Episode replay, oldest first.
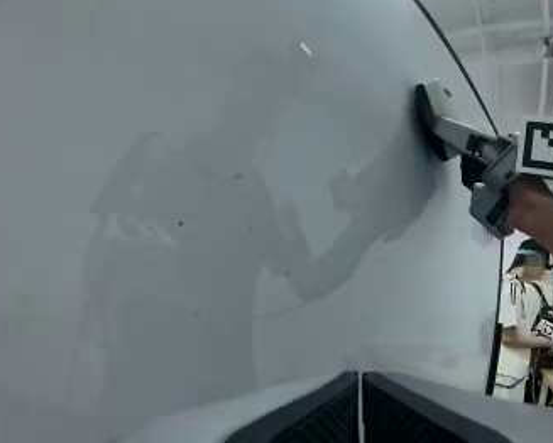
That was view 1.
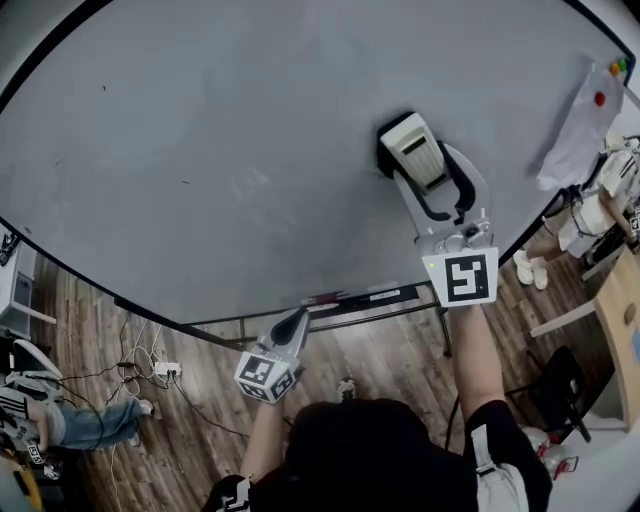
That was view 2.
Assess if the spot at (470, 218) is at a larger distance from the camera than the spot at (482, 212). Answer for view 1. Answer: Yes.
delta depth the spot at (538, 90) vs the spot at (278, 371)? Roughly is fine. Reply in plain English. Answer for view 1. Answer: It's 1493 millimeters deeper.
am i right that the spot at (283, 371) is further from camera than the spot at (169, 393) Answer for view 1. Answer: Yes.
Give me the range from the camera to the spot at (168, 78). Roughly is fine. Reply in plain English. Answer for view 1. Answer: Somewhere near 183 millimeters.
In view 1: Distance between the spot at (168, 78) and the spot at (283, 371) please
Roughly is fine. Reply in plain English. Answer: I get 245 millimeters.
